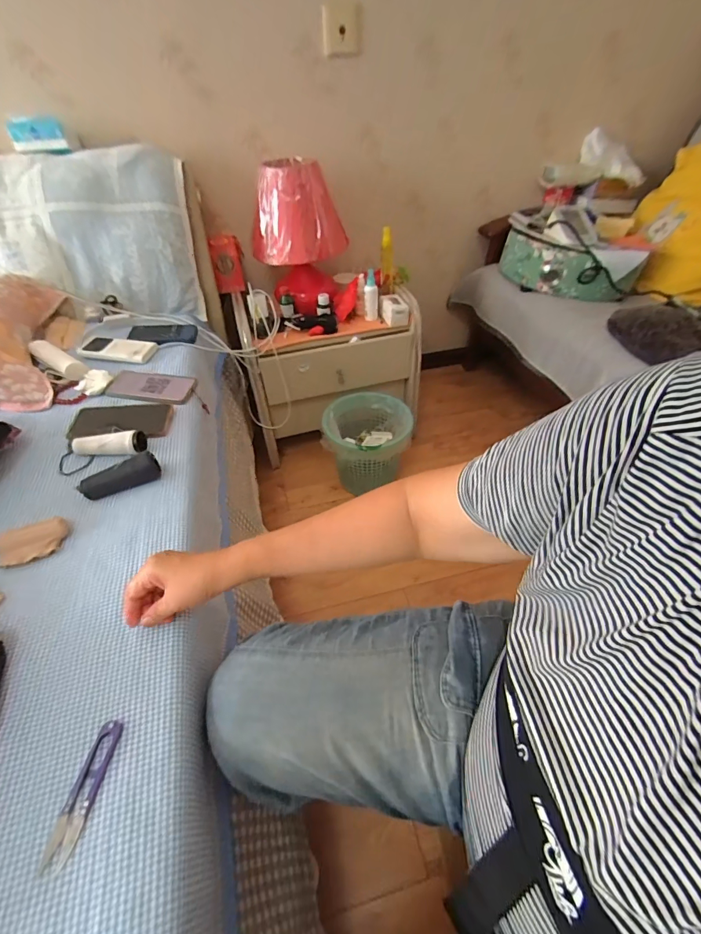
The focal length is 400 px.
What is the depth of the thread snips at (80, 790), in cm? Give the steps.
Edge pixels: (114, 720), (50, 871)
Real span ≈ 14.3 cm
Span in pixels = √((114 − 50)² + (871 − 720)²) = 164 px
Distance = focal length × real span / span in pixels = 400 × 14.3 / 164 = 34.9 cm
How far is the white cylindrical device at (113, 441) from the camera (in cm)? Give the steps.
Edge pixels: (70, 448), (147, 440)
Real span ≈ 12.5 cm
Span in pixels = √((147 − 70)² + (448 − 440)²) = 77 px
Distance = focal length × real span / span in pixels = 400 × 12.5 / 77 = 64.9 cm
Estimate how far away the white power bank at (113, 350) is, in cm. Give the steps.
Edge pixels: (80, 347), (154, 354)
Real span ≈ 15.8 cm
Span in pixels = √((154 − 80)² + (354 − 347)²) = 74 px
Distance = focal length × real span / span in pixels = 400 × 15.8 / 74 = 85.4 cm
